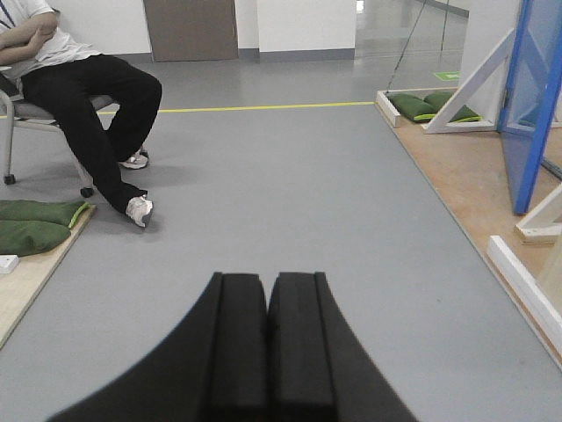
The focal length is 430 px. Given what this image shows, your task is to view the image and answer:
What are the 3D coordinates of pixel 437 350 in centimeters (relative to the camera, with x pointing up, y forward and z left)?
(-43.5, 119.2, -45.4)

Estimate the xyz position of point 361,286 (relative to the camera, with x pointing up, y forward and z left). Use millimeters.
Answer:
(-314, 1431, -297)

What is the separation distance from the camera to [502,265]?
1.415m

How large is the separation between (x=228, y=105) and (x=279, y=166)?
1148 mm

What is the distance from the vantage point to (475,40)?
8.820 feet

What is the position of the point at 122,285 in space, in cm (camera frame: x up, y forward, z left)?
(-32.3, 148.9, 50.6)

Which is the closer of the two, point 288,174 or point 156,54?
point 288,174

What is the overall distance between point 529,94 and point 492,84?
27.98 inches

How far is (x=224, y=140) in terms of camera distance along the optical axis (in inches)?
103.58

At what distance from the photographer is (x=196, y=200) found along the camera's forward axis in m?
2.004

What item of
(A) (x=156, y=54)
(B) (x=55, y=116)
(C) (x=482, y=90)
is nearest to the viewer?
(B) (x=55, y=116)

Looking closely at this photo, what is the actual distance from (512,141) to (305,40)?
269.5 centimetres

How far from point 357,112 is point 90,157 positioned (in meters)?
1.812

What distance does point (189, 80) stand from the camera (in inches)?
154.96

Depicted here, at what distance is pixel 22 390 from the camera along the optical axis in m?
1.132

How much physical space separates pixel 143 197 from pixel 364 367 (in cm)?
181.2

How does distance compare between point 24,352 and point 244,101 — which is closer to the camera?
point 24,352

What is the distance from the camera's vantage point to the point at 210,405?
8.3cm

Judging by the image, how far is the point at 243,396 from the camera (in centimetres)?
8.6

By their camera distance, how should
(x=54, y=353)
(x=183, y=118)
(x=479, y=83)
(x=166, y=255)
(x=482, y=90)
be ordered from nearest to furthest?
(x=54, y=353) < (x=166, y=255) < (x=479, y=83) < (x=482, y=90) < (x=183, y=118)

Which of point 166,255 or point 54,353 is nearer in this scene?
point 54,353

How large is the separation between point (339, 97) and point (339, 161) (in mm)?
1143

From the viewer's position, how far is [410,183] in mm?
2048
